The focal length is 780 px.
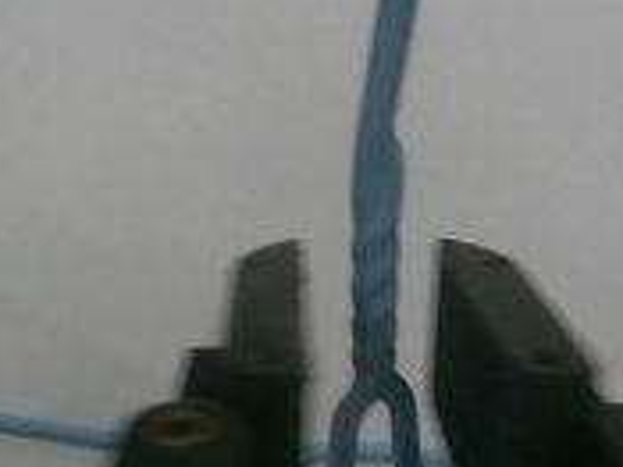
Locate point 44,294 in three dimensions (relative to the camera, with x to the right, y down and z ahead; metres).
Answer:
(-0.078, 0.018, 0.224)

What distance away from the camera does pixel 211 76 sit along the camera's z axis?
0.255 meters

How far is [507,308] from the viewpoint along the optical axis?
0.087 metres

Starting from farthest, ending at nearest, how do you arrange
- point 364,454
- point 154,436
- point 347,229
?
point 347,229 > point 364,454 > point 154,436

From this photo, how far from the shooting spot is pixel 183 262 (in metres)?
0.228

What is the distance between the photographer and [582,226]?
23.0 cm

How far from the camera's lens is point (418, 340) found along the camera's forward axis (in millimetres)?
215

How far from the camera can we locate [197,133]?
0.246 metres

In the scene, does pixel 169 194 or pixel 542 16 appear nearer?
pixel 169 194

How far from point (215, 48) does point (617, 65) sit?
0.429ft

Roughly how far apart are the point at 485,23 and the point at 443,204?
0.070 meters

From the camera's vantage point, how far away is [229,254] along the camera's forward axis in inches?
8.98

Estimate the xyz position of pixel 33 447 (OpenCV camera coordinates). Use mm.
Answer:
(-75, 58, 206)

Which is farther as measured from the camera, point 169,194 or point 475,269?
point 169,194

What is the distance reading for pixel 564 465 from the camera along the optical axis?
0.076 meters

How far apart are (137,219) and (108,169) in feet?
0.067

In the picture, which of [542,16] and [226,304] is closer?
[226,304]

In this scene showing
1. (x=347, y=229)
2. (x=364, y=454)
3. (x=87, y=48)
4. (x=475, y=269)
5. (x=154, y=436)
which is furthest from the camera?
(x=87, y=48)

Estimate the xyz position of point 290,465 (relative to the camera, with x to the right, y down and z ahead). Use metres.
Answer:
(-0.002, 0.023, 0.075)

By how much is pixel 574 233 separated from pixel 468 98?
5.5 centimetres

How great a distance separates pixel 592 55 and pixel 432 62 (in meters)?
0.052

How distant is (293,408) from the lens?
0.077 meters

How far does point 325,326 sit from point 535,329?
0.139 metres
